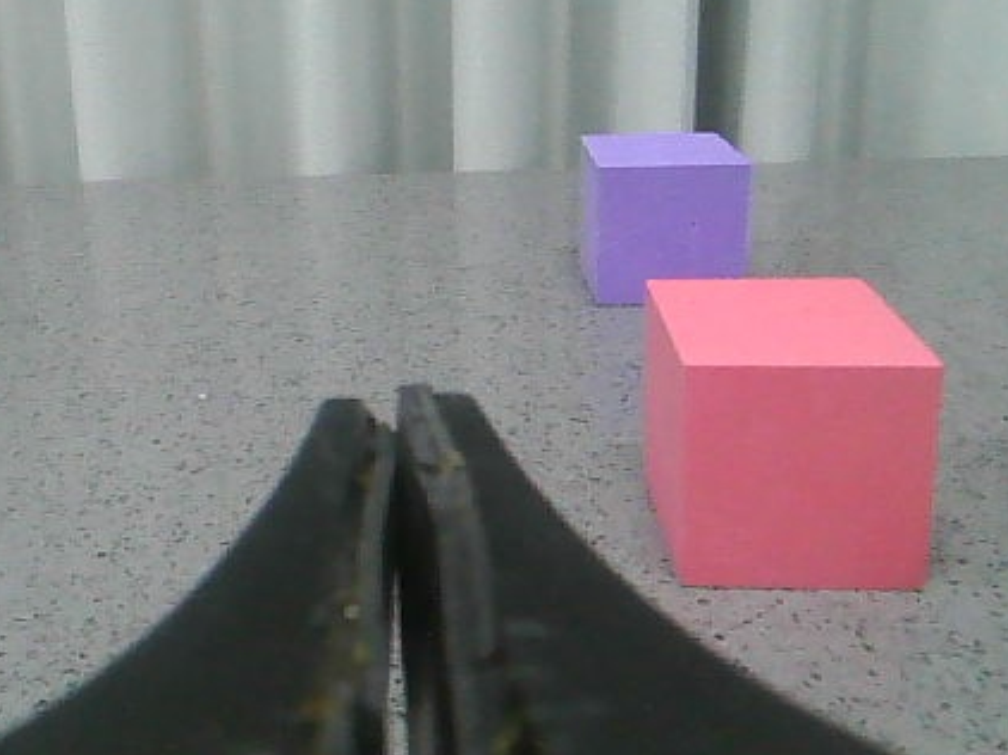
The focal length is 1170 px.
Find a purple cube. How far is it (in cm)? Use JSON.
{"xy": [662, 194], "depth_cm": 47.3}
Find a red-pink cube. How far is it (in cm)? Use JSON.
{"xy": [789, 390], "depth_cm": 27.8}
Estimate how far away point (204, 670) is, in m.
0.070
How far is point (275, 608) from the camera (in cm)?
7.8
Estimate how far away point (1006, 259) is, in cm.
52.4
